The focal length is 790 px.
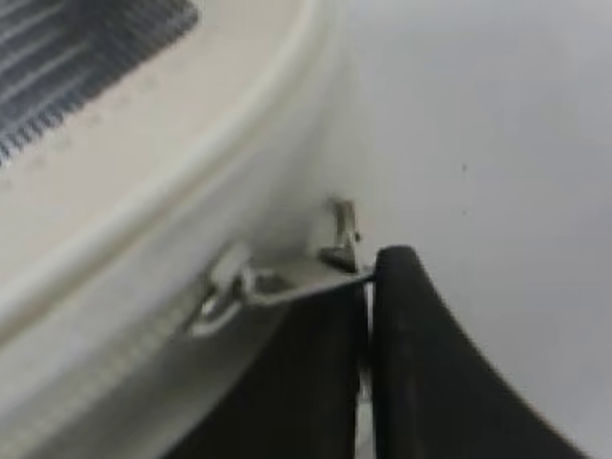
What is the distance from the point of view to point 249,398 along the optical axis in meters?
0.082

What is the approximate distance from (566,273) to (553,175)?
2.8 cm

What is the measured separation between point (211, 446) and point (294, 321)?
0.025 m

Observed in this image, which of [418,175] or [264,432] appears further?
[418,175]

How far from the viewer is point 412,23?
23.9cm

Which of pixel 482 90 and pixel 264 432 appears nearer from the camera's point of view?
pixel 264 432

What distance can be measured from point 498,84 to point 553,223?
46mm

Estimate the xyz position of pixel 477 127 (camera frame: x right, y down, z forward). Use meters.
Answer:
(0.049, -0.029, 0.221)

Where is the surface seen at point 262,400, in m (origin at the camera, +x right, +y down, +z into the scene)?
(-0.004, 0.017, 0.082)

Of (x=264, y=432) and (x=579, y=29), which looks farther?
(x=579, y=29)

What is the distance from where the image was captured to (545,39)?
0.225 m

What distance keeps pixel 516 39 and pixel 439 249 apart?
70mm

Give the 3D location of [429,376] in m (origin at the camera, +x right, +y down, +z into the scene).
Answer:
(0.013, 0.015, 0.084)

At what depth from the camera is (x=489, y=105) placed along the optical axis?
8.76 inches

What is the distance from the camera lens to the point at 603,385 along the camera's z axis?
19.0 cm

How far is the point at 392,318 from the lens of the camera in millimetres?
96

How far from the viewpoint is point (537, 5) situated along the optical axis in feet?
0.755

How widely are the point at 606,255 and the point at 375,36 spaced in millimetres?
97

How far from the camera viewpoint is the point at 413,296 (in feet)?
0.331

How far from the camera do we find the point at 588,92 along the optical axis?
21.6 centimetres

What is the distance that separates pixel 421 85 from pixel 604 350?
9.1 centimetres
